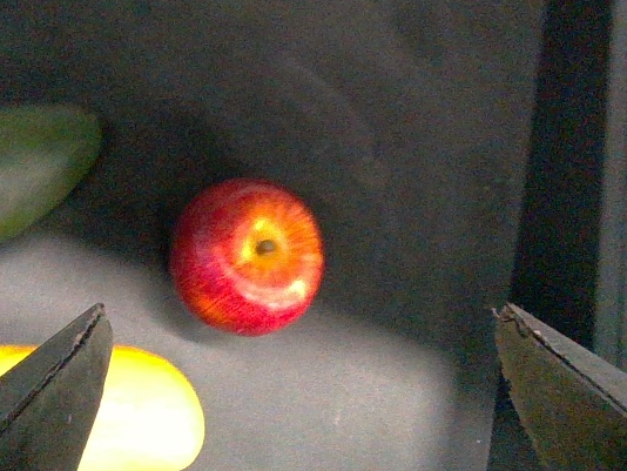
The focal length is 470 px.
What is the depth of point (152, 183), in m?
0.28
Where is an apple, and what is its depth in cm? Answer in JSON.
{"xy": [247, 258], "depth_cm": 21.9}
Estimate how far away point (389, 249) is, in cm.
34.6
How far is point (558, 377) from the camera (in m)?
0.08
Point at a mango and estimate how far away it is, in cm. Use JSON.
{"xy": [140, 418], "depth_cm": 20.0}
